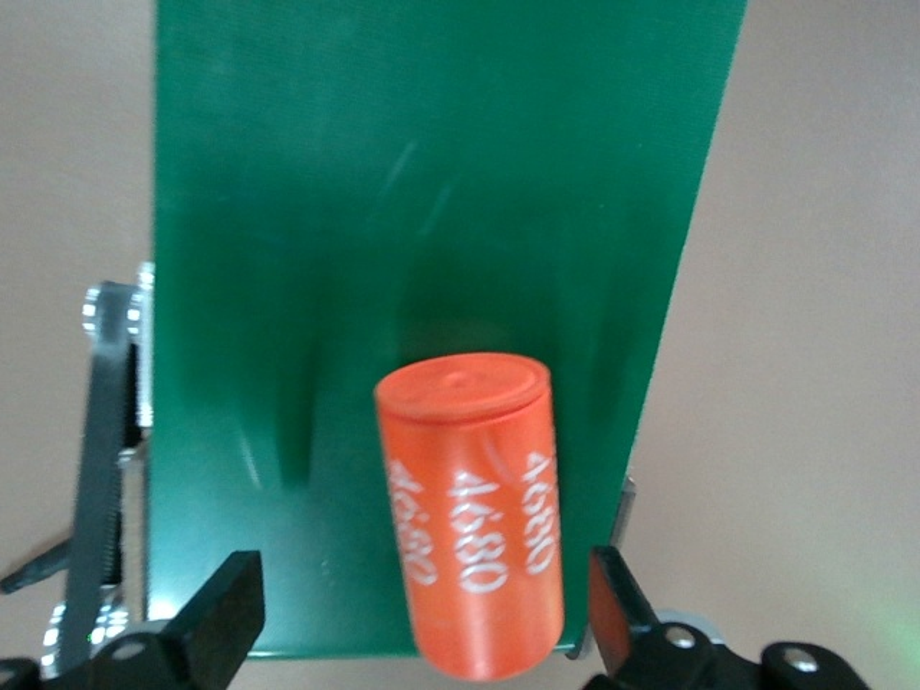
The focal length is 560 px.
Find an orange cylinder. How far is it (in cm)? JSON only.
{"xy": [467, 437], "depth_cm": 13.7}
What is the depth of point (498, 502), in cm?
14.4
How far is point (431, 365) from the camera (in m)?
0.16
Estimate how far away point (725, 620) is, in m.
0.32
